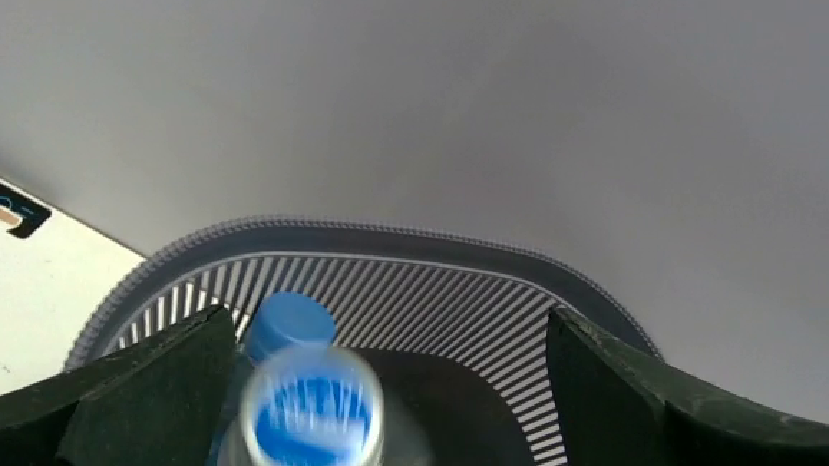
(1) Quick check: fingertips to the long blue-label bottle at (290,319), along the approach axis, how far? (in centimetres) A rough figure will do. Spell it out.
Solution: three centimetres
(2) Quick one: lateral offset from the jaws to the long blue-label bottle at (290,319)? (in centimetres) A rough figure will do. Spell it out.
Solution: four centimetres to the left
